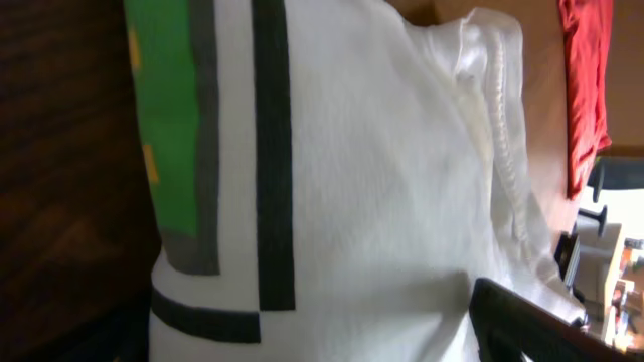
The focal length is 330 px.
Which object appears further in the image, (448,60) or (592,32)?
(592,32)

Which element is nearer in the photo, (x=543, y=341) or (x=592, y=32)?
(x=543, y=341)

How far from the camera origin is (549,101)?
0.399 metres

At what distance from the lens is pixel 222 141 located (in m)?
0.080

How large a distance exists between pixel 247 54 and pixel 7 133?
0.061 meters

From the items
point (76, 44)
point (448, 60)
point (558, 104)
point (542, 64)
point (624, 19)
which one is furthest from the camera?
point (624, 19)

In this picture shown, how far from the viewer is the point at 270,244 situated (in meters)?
0.083

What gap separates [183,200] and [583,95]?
1.870ft

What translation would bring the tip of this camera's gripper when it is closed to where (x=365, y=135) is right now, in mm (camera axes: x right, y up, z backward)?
(14, 48, -6)

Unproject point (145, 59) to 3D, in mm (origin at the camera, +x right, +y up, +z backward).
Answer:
(-44, 30, -81)

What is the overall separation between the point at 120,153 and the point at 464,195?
12.0 centimetres

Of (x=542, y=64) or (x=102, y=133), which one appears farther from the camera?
(x=542, y=64)

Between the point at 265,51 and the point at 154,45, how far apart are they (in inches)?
1.06

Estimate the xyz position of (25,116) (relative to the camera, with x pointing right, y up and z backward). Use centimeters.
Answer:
(-7.4, 1.6, -8.0)

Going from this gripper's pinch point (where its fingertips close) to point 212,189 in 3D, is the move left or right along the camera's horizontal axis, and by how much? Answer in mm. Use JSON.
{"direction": "left", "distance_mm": 26}

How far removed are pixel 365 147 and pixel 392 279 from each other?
0.133 ft

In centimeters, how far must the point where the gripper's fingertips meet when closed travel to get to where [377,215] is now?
2.9

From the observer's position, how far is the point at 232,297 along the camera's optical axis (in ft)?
0.262

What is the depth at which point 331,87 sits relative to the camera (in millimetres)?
96

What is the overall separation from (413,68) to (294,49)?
0.054 metres

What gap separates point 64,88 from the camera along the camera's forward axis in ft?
0.278

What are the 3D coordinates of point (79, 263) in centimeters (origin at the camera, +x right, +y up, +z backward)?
(-6.8, -2.3, -9.1)

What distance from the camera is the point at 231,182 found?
0.080 metres

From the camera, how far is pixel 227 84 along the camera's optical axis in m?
0.080

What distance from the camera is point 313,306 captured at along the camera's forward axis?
0.086 meters

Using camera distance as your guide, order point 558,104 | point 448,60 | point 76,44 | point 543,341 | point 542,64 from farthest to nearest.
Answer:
point 558,104 → point 542,64 → point 448,60 → point 76,44 → point 543,341

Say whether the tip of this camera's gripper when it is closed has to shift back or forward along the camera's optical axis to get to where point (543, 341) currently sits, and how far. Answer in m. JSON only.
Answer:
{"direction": "back", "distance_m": 0.031}
